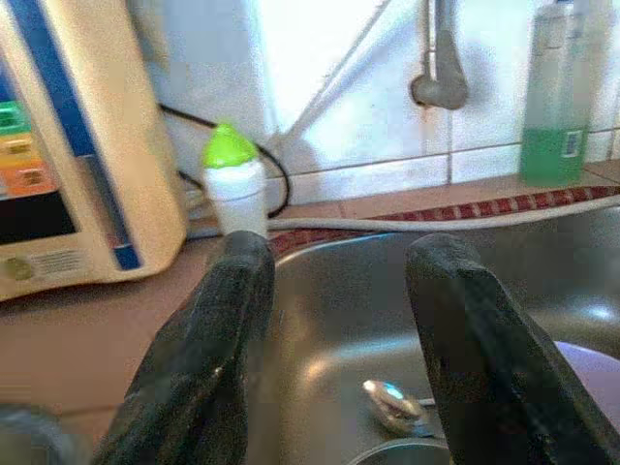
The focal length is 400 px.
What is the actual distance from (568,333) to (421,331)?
40.3 cm

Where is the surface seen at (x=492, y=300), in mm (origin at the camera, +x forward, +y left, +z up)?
(69, -32, -12)

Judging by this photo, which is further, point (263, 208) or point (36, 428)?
point (263, 208)

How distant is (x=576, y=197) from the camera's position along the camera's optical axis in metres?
0.385

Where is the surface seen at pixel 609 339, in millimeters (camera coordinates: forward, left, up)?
(393, -303, -108)

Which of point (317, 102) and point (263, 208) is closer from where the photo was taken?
point (263, 208)

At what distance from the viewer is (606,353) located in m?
0.386

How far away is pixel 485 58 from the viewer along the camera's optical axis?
40.1cm

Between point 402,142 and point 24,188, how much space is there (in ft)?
1.139

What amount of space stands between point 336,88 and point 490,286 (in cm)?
36.5

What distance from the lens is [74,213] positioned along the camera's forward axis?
265 millimetres

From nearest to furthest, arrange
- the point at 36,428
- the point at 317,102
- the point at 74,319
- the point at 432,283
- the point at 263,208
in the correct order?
the point at 432,283
the point at 36,428
the point at 74,319
the point at 263,208
the point at 317,102

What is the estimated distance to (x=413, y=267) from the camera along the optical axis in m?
0.098

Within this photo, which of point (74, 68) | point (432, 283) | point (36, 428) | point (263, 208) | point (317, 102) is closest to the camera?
point (432, 283)

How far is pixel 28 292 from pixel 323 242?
24.2cm

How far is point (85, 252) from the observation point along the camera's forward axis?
0.277 m

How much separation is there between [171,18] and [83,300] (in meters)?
0.269

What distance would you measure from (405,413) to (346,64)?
336mm

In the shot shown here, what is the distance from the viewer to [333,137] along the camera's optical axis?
421 mm

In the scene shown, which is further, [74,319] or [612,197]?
[612,197]

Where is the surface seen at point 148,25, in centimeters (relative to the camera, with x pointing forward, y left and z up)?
(36.3, 15.6, 19.8)

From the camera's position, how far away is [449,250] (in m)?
0.088

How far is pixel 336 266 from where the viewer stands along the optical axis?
37.9 cm
